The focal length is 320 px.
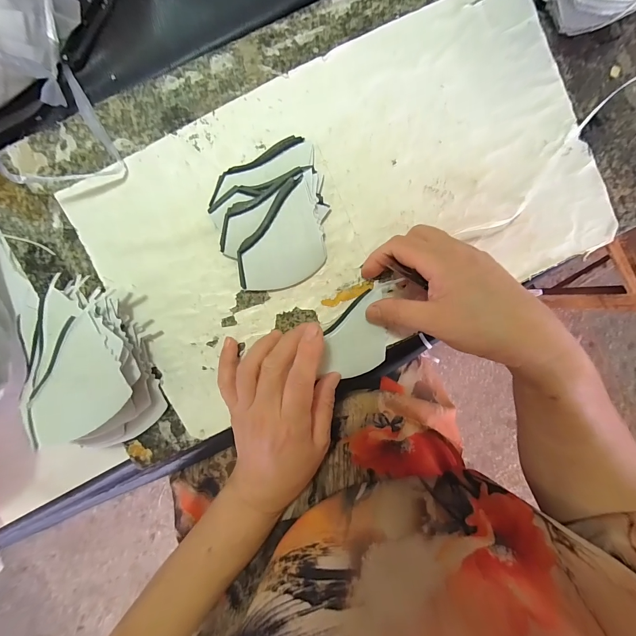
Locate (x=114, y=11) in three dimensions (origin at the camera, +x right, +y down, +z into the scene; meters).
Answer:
(-0.179, -0.269, 0.282)

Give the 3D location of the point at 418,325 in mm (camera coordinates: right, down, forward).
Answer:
(76, 5, 242)

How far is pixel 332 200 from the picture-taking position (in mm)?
288

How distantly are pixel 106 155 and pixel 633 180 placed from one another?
0.474 m

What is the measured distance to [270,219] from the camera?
0.878 feet

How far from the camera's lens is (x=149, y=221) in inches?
11.06

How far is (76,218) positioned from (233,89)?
17.4cm

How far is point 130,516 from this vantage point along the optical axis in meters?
1.078

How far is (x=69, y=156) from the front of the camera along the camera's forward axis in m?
0.271

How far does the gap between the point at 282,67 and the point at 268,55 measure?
0.015 m

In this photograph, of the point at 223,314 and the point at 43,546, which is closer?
the point at 223,314

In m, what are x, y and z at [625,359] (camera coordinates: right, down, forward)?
(1.091, 0.148, 1.140)

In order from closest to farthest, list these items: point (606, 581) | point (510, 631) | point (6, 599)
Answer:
point (510, 631), point (606, 581), point (6, 599)

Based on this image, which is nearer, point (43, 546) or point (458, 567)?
point (458, 567)

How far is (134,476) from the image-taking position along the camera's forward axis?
417 millimetres

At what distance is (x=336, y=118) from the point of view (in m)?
0.281

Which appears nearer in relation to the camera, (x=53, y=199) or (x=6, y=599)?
(x=53, y=199)

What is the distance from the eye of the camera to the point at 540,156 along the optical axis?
0.295 meters

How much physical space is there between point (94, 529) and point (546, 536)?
1.332 meters

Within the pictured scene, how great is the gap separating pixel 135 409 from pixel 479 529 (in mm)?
288

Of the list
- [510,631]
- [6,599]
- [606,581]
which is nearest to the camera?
[510,631]

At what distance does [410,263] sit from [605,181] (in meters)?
0.223

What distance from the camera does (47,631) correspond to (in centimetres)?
108.5
